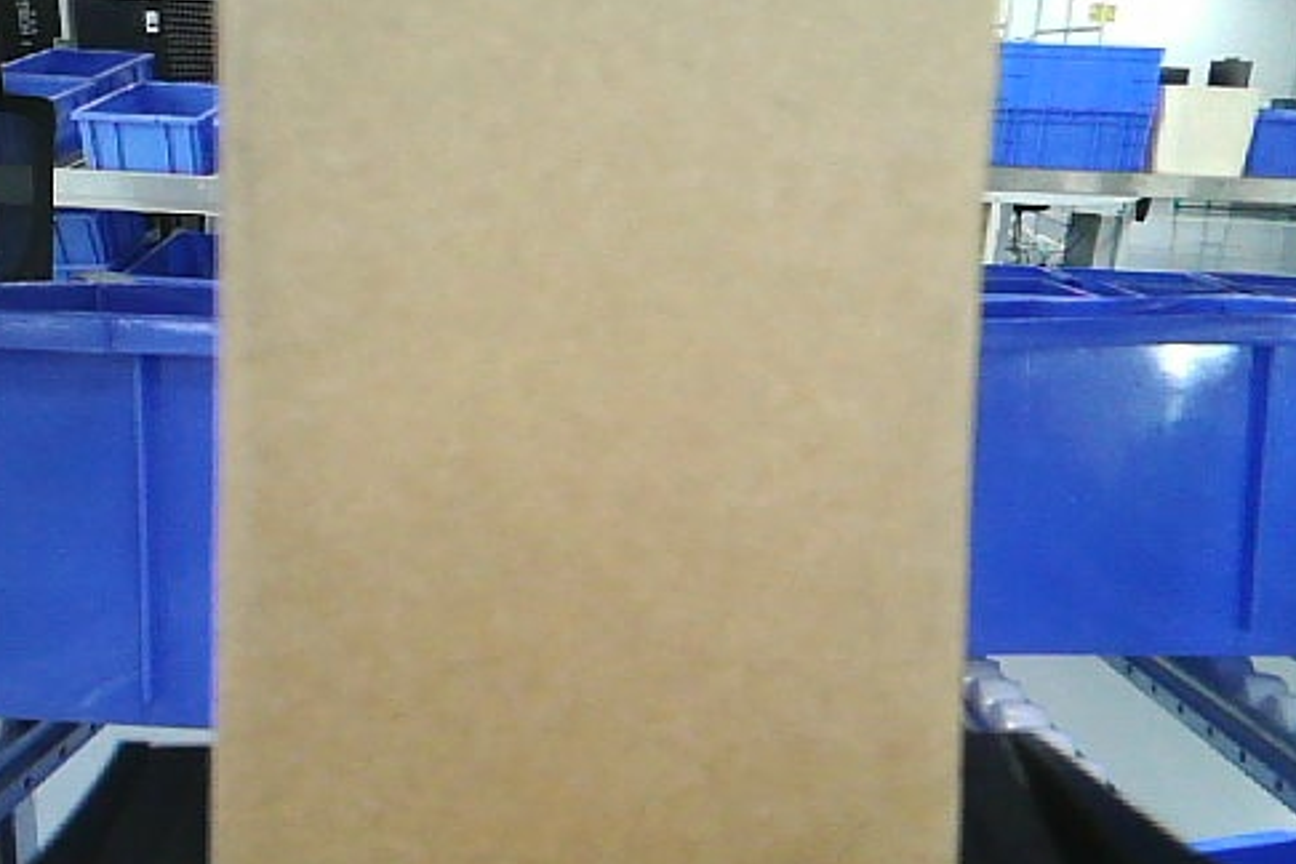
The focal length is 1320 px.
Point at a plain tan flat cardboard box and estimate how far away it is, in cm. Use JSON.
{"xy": [601, 478], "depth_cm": 8.4}
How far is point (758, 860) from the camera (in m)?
0.086
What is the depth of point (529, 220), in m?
0.083
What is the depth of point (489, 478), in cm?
8.4
